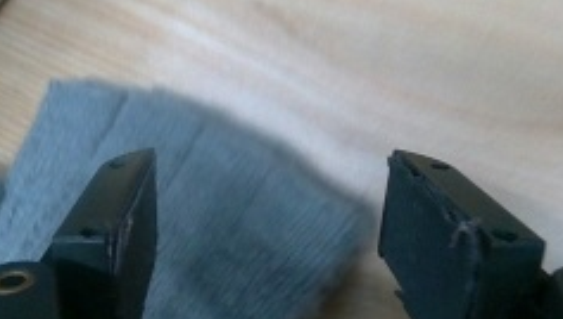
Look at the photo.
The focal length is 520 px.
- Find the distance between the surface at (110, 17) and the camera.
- Approx. 6.7 inches.
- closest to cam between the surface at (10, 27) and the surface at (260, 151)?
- The surface at (260, 151).
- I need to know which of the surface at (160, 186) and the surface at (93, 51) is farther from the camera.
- The surface at (93, 51).
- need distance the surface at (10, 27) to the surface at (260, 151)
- Approx. 4.3 inches.
